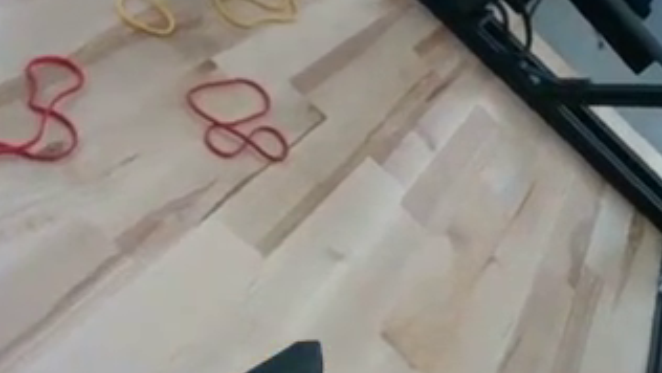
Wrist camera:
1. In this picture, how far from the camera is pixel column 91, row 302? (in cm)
36.4 cm.
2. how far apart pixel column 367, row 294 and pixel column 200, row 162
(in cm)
14.0 cm.
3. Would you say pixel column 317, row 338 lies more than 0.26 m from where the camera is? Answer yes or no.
Yes.
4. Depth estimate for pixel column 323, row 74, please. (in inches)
23.3 in.
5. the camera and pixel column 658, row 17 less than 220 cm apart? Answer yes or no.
Yes.
